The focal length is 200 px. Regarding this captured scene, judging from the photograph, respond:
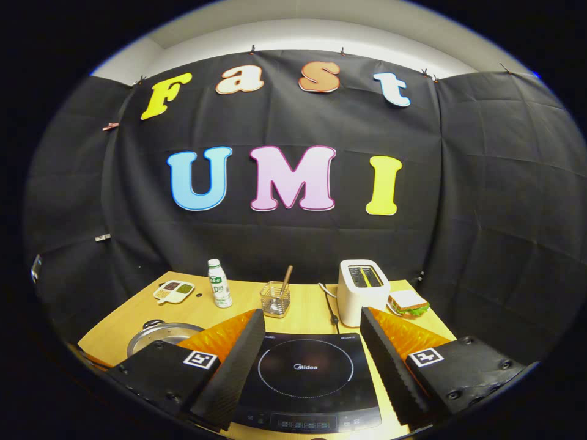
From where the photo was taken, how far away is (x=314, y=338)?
15.78 inches

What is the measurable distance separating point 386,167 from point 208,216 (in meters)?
0.892

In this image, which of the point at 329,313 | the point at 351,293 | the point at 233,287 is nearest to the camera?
the point at 351,293

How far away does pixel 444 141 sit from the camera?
783 millimetres

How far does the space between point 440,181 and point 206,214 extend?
1.242 m

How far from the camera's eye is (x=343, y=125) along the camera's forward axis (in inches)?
31.75

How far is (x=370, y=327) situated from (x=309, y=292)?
2.143 feet

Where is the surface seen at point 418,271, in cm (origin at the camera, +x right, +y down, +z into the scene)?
(72.2, 34.1, 93.4)

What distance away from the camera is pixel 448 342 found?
5.6 cm

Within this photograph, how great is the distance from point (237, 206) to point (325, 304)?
0.606m

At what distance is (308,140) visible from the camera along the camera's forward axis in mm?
822

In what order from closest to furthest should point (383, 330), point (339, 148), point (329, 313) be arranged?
point (383, 330) → point (329, 313) → point (339, 148)

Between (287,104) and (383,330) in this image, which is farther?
(287,104)

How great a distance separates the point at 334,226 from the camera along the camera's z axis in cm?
89.3

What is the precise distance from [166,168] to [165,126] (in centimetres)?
27.2

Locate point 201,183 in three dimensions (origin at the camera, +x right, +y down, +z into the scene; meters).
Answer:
(-0.431, -0.192, 0.828)

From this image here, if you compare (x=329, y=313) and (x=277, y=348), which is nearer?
(x=277, y=348)

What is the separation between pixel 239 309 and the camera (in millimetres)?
596

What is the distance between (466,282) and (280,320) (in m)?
0.896

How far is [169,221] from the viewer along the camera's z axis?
82.5cm

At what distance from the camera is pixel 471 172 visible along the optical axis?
2.114 feet

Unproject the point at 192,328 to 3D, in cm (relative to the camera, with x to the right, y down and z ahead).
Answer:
(-28.2, 32.5, 40.0)
